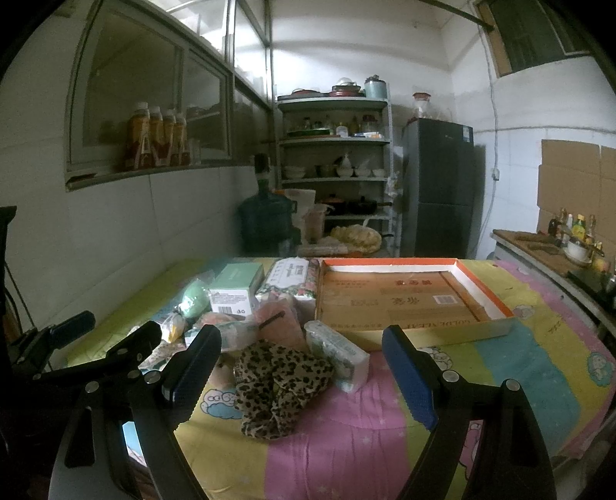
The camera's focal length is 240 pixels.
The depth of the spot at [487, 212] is 166.9 centimetres.
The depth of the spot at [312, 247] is 119.1 centimetres.
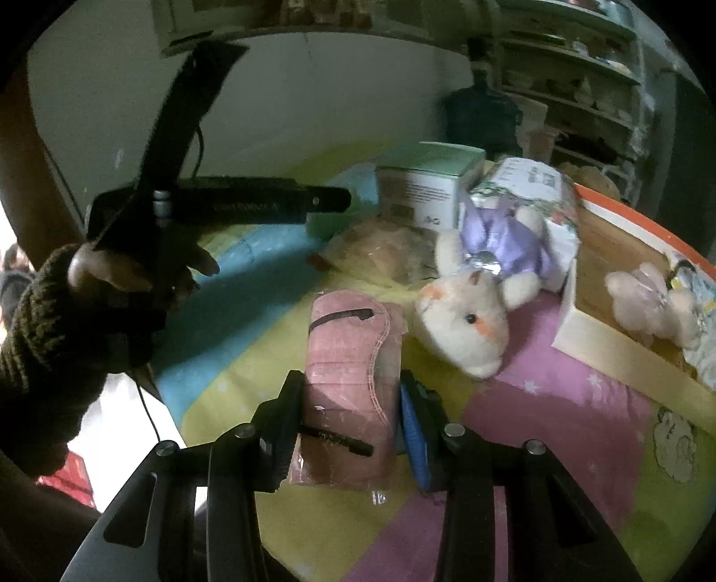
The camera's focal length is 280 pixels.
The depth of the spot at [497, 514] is 8.3 centimetres.
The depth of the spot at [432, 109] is 71.0 centimetres.
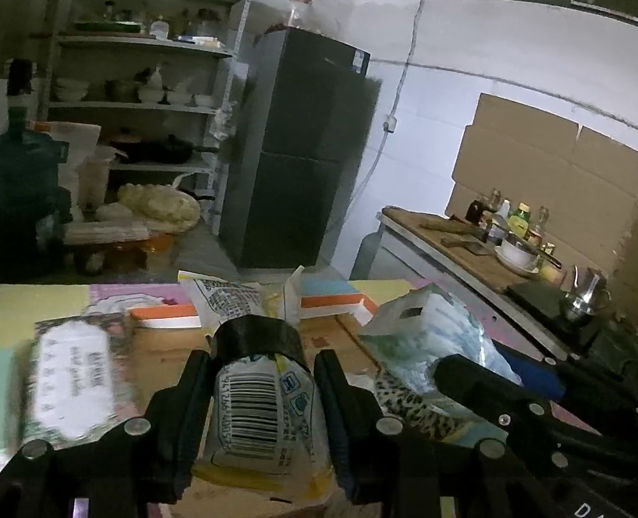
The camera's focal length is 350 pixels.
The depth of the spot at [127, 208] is 113.0 centimetres.
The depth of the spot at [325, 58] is 170.3 centimetres.
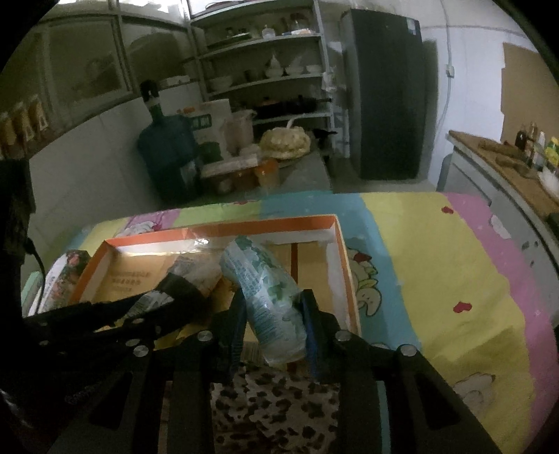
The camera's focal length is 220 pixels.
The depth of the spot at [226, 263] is 12.7 centimetres.
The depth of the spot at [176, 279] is 15.9 centimetres.
